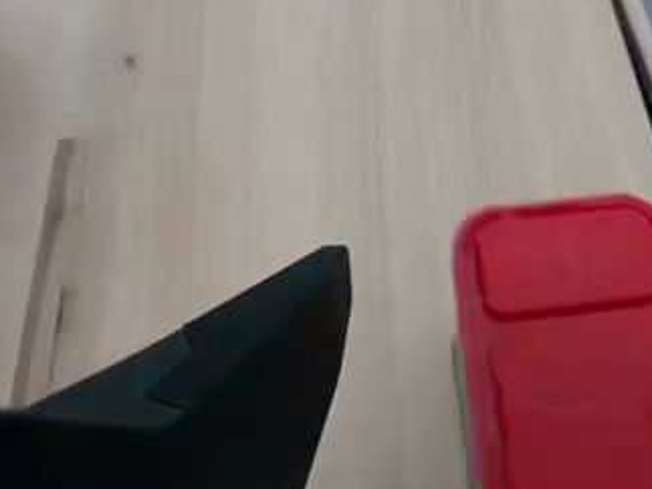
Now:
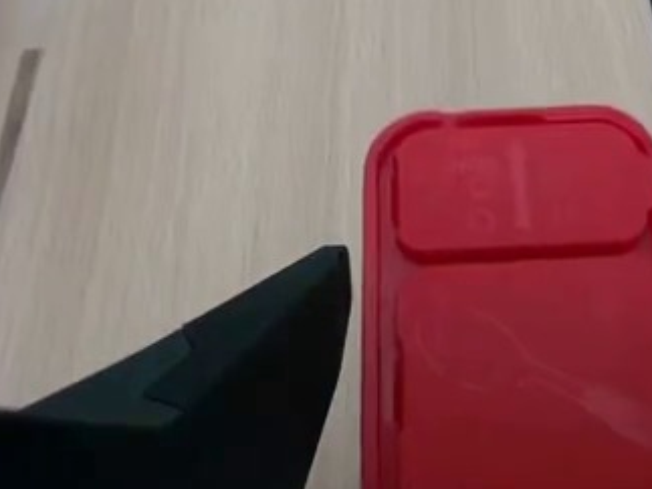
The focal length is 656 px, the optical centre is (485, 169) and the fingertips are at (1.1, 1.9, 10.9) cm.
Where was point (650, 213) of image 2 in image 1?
out of view
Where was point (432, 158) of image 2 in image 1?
[504, 243]
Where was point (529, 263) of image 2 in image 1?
[581, 316]
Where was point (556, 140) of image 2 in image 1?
[591, 223]
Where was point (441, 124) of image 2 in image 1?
[506, 216]
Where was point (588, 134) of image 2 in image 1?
[614, 217]
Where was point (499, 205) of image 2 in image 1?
[555, 275]
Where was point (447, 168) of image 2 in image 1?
[515, 250]
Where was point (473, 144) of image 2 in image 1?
[531, 230]
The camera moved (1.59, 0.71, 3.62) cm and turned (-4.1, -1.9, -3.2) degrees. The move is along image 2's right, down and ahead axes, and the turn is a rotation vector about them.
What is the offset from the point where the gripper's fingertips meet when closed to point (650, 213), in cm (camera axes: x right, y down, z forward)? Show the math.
In image 1: out of view, so can't triangulate
Depth by eye ≈ 9.3 cm
Right of the camera = (x - centre x) * depth / focal length = (650 - 485) * 9.3 / 656 = 2.3 cm
Down from the camera = (y - centre y) * depth / focal length = (213 - 169) * 9.3 / 656 = 0.6 cm
From the fingertips = (right, down, depth) - fingertips = (2.3, 0.6, 9.3) - (1.1, 1.9, 10.9) = (1.2, -1.3, -1.6) cm
Would the fingertips close on that exact spot? maybe
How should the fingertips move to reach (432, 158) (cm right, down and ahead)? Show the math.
In image 1: (504, 243)
Lens distortion: small
With the camera's turn undone = (504, 243) rotated by (4.1, 1.9, 3.2) degrees = (523, 197)
Parallax in x = 523 - 432 = 91 px
Pixels from centre = 523 - 485 = 38 px
Depth = (focal length * move right - pixels from centre * move ahead) / parallax = (656 * 1.59 - 38 * 3.62) / 91 = (1043.04 - 137.56) / 91 = 905.48 / 91 = 10.0 cm
Right of the camera = (x - centre x) * depth / focal length = (432 - 485) * 10.0 / 656 = -0.8 cm
Down from the camera = (y - centre y) * depth / focal length = (158 - 169) * 10.0 / 656 = -0.2 cm
From the fingertips = (right, down, depth) - fingertips = (-0.8, -0.2, 10.0) - (1.1, 1.9, 10.9) = (-1.9, -2.1, -0.9) cm
Would the fingertips close on that exact spot? no
